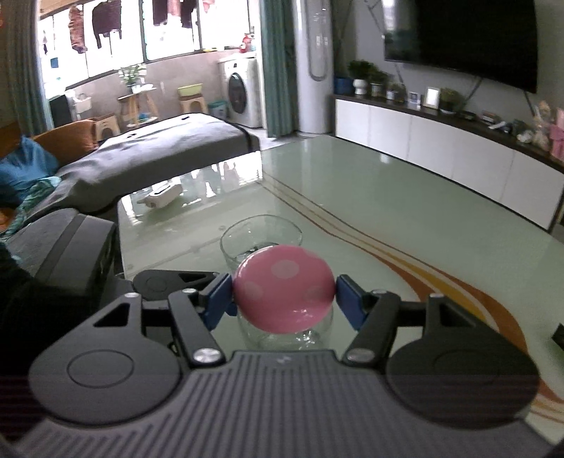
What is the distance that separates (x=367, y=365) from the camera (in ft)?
0.186

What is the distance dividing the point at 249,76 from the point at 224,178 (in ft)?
6.802

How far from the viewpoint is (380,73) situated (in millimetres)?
1810

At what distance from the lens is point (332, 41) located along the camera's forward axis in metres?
1.847

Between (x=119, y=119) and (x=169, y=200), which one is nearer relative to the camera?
(x=169, y=200)

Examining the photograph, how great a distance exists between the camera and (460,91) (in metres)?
1.379

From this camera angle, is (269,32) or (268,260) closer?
(268,260)

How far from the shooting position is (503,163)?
1098 millimetres

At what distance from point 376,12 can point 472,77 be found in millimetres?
922

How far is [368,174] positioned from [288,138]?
1793 millimetres

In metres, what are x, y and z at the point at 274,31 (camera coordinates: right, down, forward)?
(-0.087, -1.547, 1.739)

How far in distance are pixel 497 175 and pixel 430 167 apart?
495mm

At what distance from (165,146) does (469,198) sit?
41.91 inches

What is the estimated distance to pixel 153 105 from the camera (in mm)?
2436

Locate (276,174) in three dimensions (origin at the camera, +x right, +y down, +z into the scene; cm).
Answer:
(-1.9, -10.7, 61.4)

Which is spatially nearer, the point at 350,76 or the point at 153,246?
the point at 153,246

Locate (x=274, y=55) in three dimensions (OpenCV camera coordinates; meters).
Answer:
(-0.082, -1.373, 1.863)

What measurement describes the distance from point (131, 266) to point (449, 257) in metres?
0.498

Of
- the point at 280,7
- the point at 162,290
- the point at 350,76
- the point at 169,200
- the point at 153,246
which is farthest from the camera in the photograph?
the point at 350,76

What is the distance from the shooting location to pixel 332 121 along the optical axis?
219.2 centimetres

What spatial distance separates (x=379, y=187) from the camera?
54.3 centimetres

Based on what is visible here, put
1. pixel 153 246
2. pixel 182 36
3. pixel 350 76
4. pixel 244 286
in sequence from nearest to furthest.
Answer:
pixel 244 286
pixel 153 246
pixel 350 76
pixel 182 36

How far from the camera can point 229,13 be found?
245.6 cm
